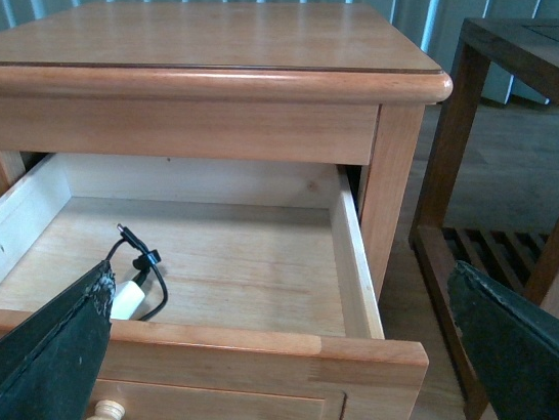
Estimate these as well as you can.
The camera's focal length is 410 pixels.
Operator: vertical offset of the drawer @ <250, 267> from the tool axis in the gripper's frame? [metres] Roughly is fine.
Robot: It's 0.22 metres down in the gripper's frame.
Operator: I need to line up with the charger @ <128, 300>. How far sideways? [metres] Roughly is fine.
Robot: Around 0.11 metres to the left.
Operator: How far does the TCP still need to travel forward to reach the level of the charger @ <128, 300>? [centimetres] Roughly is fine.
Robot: Around 19 centimetres to go.
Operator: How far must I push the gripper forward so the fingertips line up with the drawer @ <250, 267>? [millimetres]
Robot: 244 millimetres in the pointing direction.
